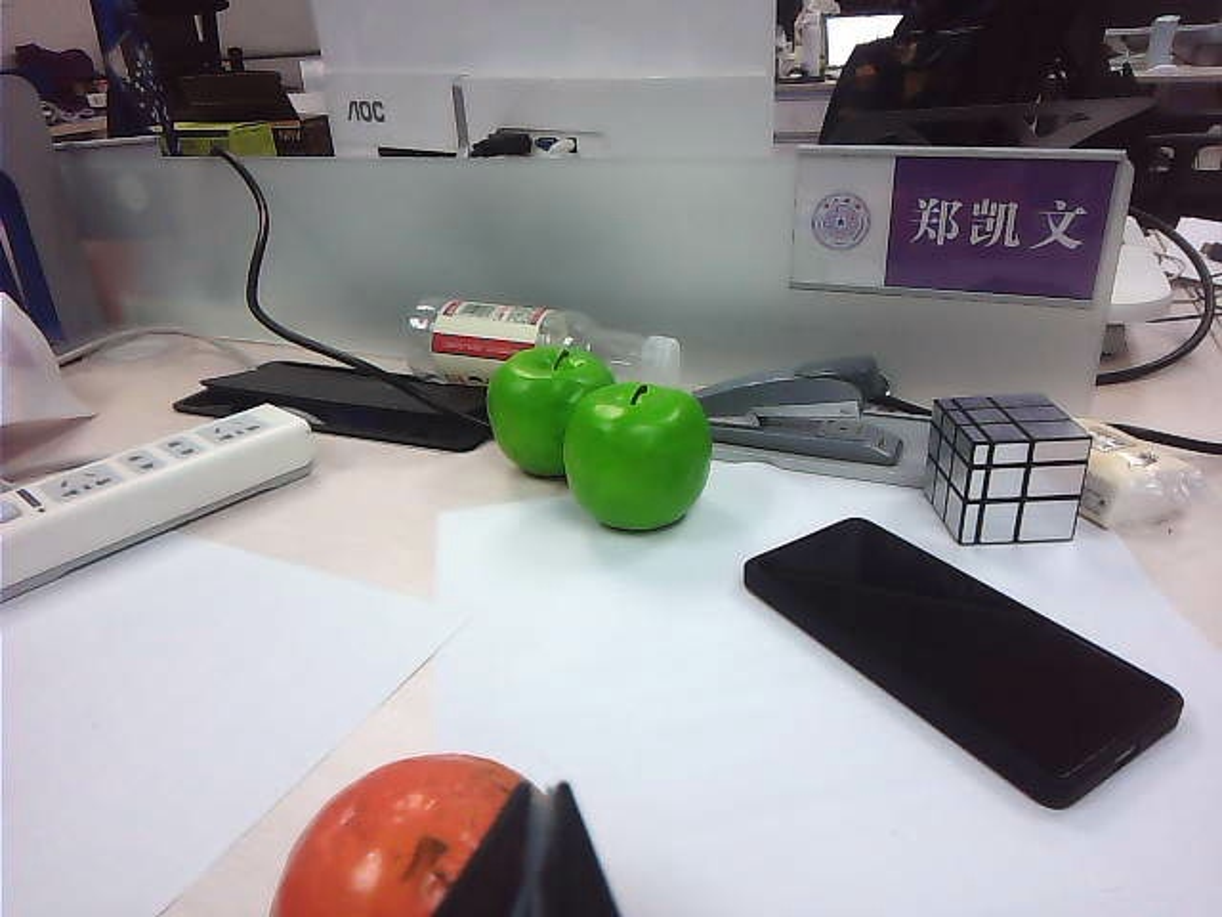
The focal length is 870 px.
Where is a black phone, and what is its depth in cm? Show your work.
Pixel: (959, 656)
Edge pixels: (761, 554), (1132, 760)
Apparent size = √((1132 - 761)² + (760 - 554)²) = 424 px
Physical size ≈ 16.9 cm
Distance from the camera = focal length · physical size / apparent size = 870 · 16.9 / 424 = 34.7 cm
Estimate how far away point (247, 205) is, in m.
0.740
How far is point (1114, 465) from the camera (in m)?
0.447
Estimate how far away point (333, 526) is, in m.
0.494
